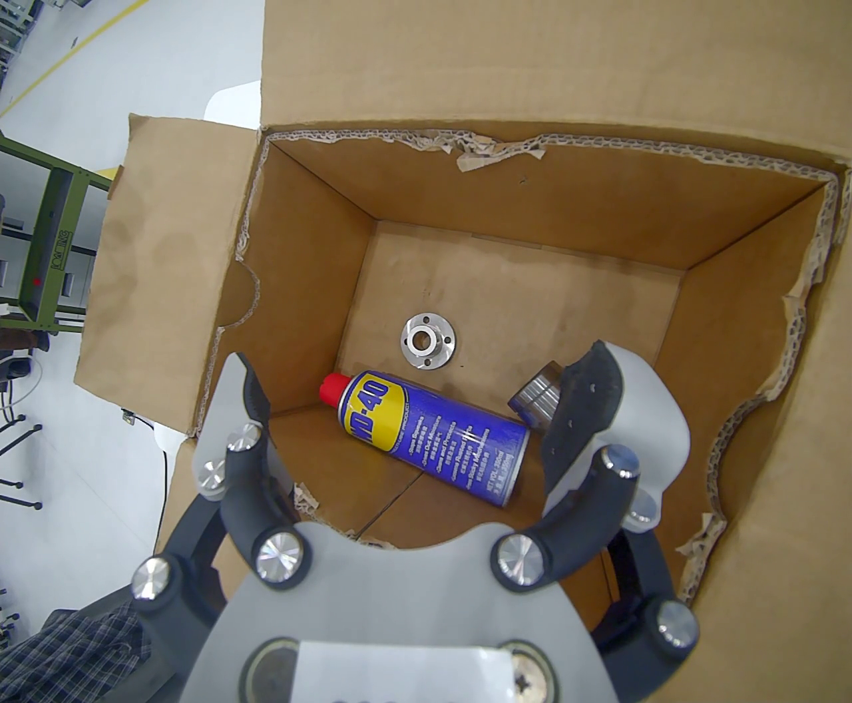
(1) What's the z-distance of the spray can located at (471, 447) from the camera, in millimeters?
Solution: 244 millimeters
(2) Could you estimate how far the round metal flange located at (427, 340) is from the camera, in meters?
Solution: 0.325 meters
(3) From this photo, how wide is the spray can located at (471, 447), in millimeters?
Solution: 62 millimeters
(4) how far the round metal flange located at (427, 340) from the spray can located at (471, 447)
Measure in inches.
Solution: 4.7 inches
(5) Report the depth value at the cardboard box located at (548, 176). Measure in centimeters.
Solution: 16.4 centimeters
